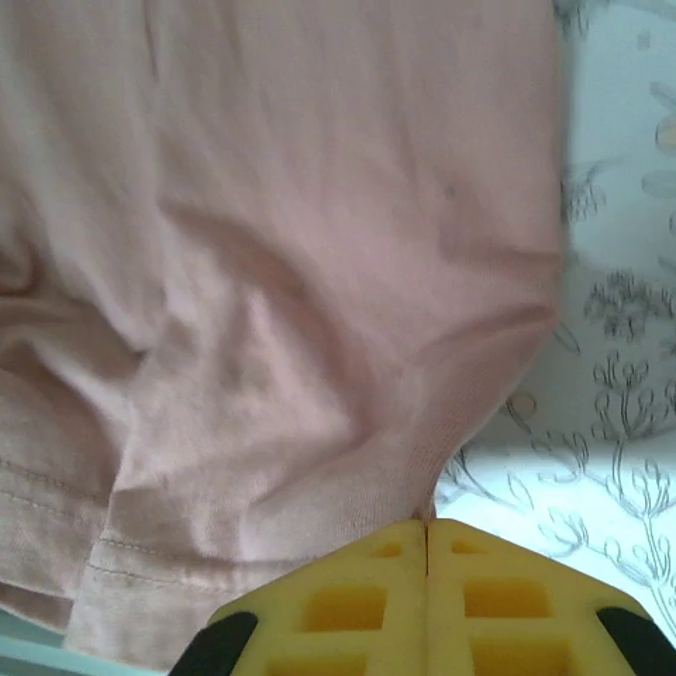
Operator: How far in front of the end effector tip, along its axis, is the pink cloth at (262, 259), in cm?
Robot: 8.9 cm
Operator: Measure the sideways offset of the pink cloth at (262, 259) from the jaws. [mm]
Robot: left 47 mm
